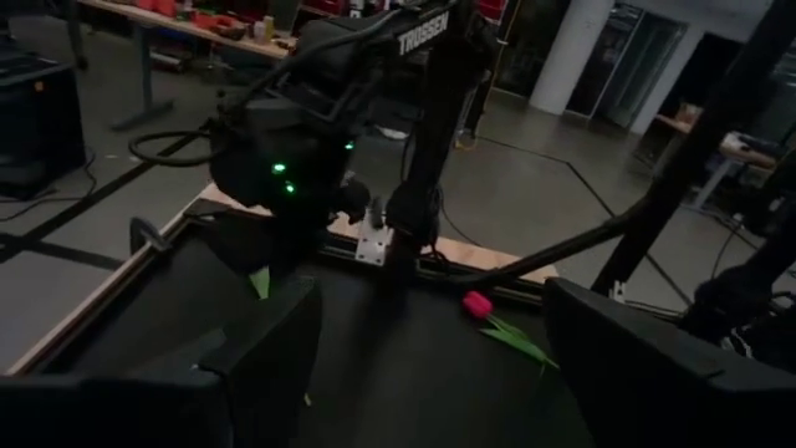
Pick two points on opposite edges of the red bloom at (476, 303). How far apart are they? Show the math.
Physical size ≈ 4.8 cm
Edge pixels: (467, 294), (488, 315)
Apparent size = sqrt((488 - 467)^2 + (315 - 294)^2) = 30 px
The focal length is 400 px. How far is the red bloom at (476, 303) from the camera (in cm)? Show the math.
Depth = focal length * physical size / apparent size = 400 * 4.8 / 30 = 64.0 cm
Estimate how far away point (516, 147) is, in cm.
481.3
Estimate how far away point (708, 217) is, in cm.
449.1
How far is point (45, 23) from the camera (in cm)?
366.2
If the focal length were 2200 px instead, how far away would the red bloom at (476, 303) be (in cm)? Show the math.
Depth = focal length * physical size / apparent size = 2200 * 4.8 / 30 = 352.0 cm
